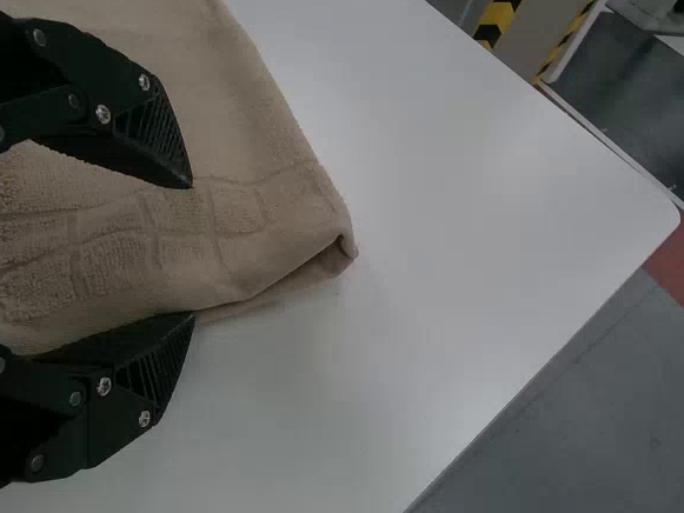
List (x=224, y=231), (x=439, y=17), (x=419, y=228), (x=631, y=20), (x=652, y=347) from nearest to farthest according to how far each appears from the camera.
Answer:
1. (x=224, y=231)
2. (x=419, y=228)
3. (x=439, y=17)
4. (x=652, y=347)
5. (x=631, y=20)

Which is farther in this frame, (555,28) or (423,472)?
(555,28)

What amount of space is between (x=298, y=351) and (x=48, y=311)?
0.106 m

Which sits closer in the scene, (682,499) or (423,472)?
(423,472)

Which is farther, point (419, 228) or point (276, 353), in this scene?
point (419, 228)

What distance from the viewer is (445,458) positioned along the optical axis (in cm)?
21.3

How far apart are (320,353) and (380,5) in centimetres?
47.1

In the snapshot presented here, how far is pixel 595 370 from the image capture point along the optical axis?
1510mm

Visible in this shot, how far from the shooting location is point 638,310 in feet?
5.865

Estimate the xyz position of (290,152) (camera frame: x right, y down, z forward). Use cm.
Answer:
(-3.0, -6.1, 27.0)

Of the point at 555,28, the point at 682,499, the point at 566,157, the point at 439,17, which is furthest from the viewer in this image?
the point at 555,28

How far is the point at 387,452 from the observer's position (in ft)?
0.678

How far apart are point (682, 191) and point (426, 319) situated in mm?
3153

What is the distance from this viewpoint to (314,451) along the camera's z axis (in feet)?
0.645

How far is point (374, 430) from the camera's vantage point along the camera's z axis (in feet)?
0.691

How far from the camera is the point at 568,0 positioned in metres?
2.288

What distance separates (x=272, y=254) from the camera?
23.4 cm

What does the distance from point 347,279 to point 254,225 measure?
0.059 metres

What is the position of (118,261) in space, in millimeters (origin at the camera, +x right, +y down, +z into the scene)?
(-101, 2, 211)

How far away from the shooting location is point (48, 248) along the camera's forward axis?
20.8 centimetres

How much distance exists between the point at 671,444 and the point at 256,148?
1704 mm

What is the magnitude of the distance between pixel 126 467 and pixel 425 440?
4.93 inches

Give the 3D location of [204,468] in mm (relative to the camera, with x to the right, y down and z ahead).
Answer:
(-52, 80, 177)
